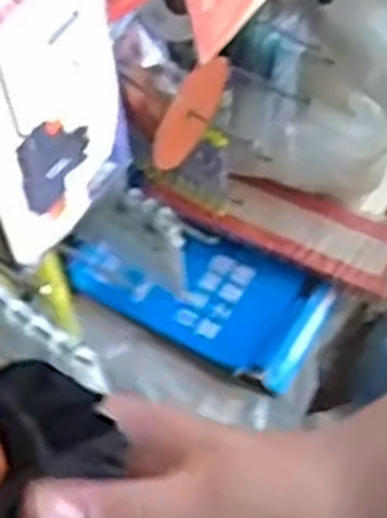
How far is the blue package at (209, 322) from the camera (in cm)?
116.0
